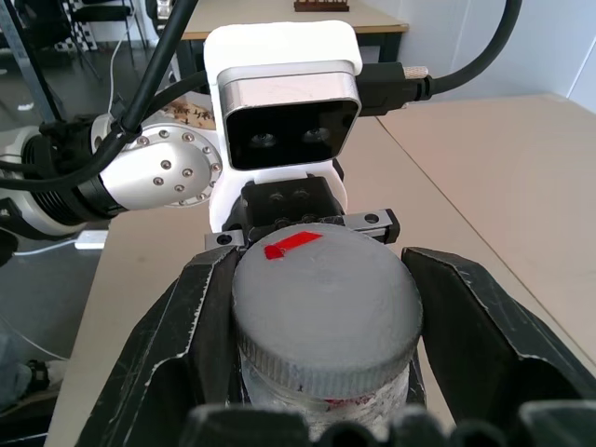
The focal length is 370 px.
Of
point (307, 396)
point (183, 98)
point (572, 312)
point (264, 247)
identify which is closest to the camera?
point (307, 396)

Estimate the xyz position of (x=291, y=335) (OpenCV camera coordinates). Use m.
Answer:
(0.000, 0.025, 0.080)

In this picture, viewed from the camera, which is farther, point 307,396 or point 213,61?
point 213,61

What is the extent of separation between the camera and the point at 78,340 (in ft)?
0.986

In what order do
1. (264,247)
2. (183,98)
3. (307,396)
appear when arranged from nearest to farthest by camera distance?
(307,396) < (264,247) < (183,98)

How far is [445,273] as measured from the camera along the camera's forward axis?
79mm

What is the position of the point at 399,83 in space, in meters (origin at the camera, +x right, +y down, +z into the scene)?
(0.036, -0.047, 0.125)

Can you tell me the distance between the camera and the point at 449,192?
470 mm

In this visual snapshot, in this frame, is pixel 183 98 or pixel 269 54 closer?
pixel 269 54

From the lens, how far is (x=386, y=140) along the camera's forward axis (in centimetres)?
58.1

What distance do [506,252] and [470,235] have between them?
0.128 feet

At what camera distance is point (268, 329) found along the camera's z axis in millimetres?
81

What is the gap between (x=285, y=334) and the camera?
8.0 centimetres

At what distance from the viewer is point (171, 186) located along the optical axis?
21.1 cm

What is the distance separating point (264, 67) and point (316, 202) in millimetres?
58

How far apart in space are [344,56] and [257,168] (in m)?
0.047

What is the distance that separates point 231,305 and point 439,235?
1.192 feet

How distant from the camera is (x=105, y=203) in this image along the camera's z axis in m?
0.217

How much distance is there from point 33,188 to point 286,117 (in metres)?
0.154

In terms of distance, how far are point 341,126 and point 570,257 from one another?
387 millimetres

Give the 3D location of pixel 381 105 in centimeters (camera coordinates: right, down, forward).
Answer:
(3.2, -4.2, 13.3)

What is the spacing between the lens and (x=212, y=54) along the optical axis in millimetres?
104

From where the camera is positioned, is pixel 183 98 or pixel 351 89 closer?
pixel 351 89
